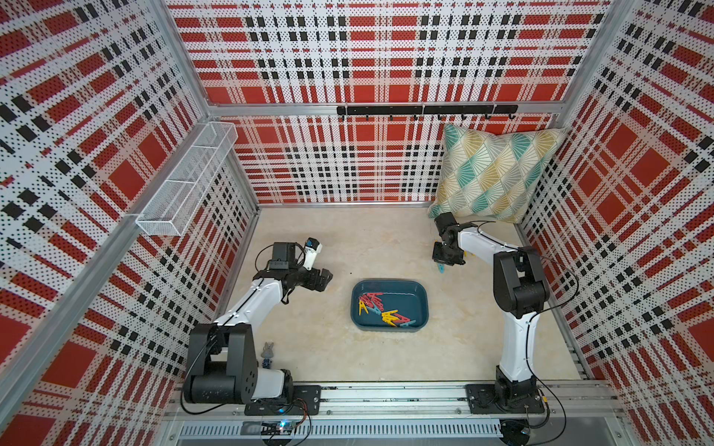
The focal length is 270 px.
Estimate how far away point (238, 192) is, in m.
1.16
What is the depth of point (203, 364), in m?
0.43
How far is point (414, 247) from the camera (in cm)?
110.1
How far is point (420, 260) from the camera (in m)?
1.06
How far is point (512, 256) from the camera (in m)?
0.60
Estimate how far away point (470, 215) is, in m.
1.13
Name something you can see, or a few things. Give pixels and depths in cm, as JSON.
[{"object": "grey rabbit figurine", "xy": [267, 353], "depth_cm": 81.4}, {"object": "aluminium base rail", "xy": [364, 416], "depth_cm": 73.5}, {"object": "pink clothespin in tray", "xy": [370, 299], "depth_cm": 93.4}, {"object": "patterned green yellow pillow", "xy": [486, 176], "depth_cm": 96.4}, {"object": "yellow clothespin in tray", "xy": [388, 317], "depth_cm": 89.7}, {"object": "white wire mesh shelf", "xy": [171, 208], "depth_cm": 70.5}]
